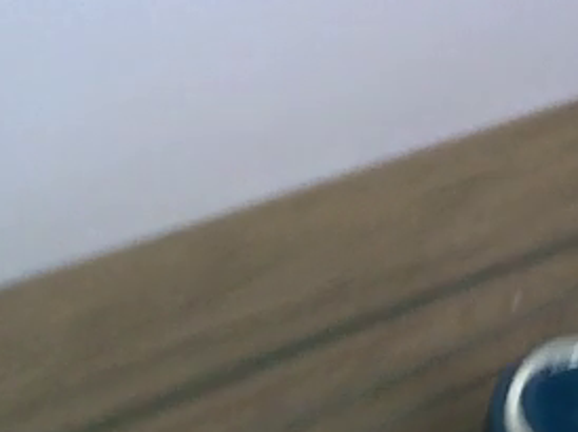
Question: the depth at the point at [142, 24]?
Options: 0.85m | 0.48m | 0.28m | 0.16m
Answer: 0.48m

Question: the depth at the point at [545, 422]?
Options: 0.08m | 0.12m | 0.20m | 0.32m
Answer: 0.32m

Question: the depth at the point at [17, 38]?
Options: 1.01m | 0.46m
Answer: 0.46m

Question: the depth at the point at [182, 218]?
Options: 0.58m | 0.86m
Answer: 0.58m

